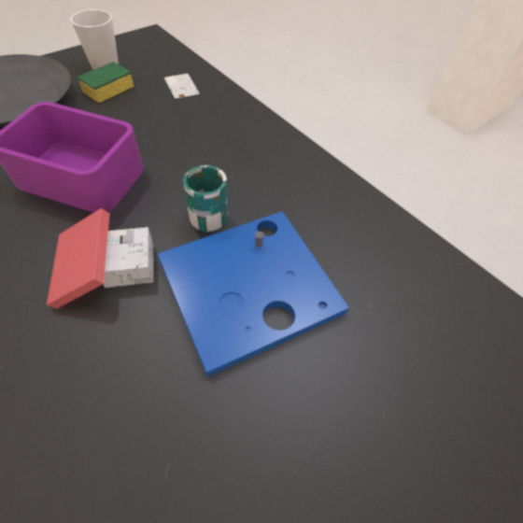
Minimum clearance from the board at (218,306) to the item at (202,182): 0.019 meters
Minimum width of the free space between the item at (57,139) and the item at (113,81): 0.132 meters
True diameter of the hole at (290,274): 0.013 meters
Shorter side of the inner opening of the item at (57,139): 0.117 meters
